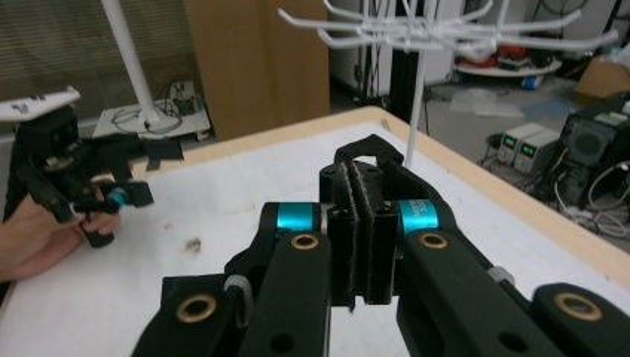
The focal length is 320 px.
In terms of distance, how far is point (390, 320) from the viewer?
10.55 inches

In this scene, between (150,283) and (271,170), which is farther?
(271,170)

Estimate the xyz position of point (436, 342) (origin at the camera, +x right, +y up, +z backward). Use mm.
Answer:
(24, -32, -63)

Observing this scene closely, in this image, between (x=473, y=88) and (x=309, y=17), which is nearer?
(x=309, y=17)

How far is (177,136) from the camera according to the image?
2.073 m

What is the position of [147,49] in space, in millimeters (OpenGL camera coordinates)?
(-1073, 824, -2064)

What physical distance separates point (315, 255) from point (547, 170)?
1641mm

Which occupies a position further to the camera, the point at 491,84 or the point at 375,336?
the point at 491,84

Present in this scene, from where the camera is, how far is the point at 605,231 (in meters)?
1.221

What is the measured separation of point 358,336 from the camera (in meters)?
0.258

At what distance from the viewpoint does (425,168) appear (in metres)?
0.456

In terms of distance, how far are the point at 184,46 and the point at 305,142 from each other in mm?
1991

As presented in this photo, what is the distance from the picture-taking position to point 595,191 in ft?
4.310

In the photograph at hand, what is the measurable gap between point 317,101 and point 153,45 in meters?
1.111

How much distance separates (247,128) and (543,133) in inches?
63.25

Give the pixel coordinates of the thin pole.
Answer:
(416, 97)

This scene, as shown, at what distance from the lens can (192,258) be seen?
0.340 metres

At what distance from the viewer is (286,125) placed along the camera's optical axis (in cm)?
210.7
